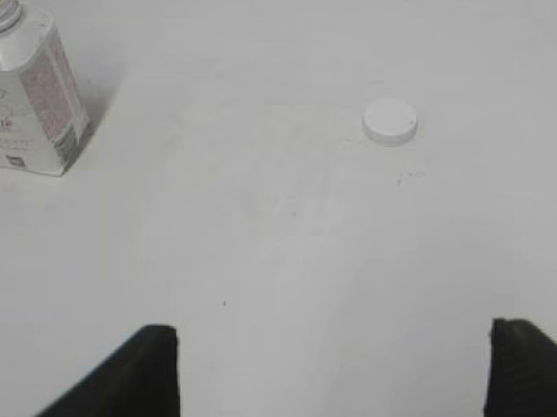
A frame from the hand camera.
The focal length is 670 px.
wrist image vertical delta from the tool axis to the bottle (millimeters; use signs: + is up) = 5
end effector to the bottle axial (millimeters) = 291
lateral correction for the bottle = left
